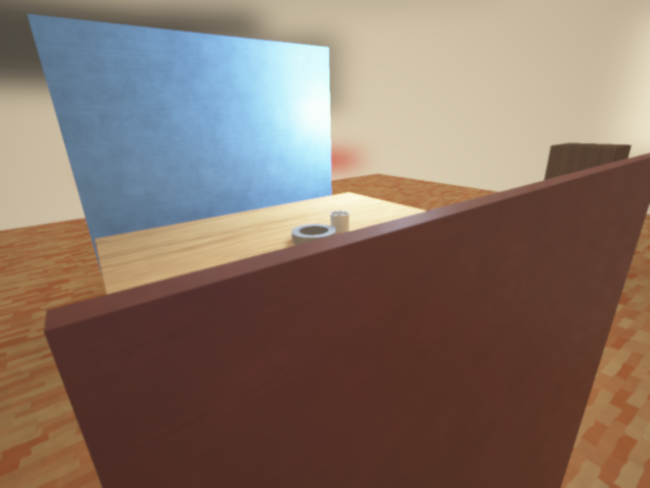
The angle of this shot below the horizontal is 20°.
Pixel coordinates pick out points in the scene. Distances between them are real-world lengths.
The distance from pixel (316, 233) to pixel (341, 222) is 7.3 cm.
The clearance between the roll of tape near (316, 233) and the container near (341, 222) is 1.3 cm.
